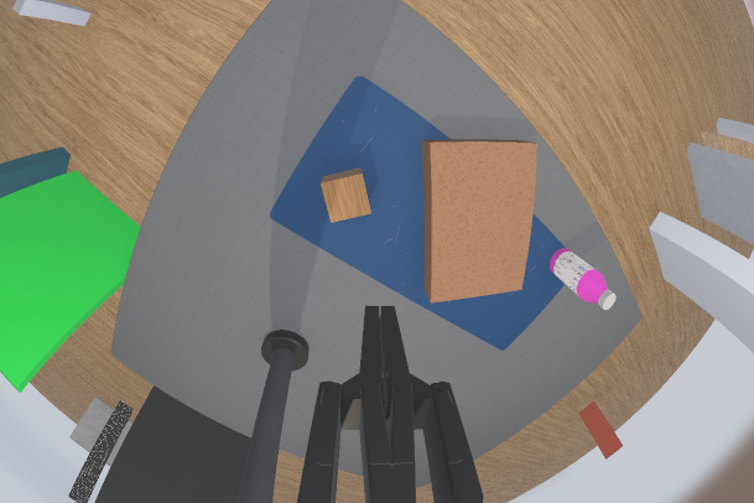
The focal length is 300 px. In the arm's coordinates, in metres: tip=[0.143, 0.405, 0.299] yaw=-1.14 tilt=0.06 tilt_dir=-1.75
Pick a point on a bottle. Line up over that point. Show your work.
Bottle: at (581, 278)
Spot straight below the gripper: (362, 206)
Error right in the picture ≈ 0.359 m
Error up in the picture ≈ -0.091 m
Picture right, in the arm's axes = (cos(yaw), sin(yaw)) = (cos(-1.14), sin(-1.14)) = (0.418, -0.909)
Picture up, in the arm's axes = (-sin(yaw), cos(yaw)) = (0.909, 0.418)
Move = error right × picture right + error up × picture up = 0.359 × (0.418, -0.909) + (-0.091) × (0.909, 0.418) = (0.067, -0.364) m
Target = tip + move = (0.143, 0.405) + (0.067, -0.364) = (0.210, 0.041) m
Length of the move = √(0.067² + (-0.364)²) = 0.370 m
Lined up before moving (within 0.02 m)? 0.370 ≥ 0.02, so no
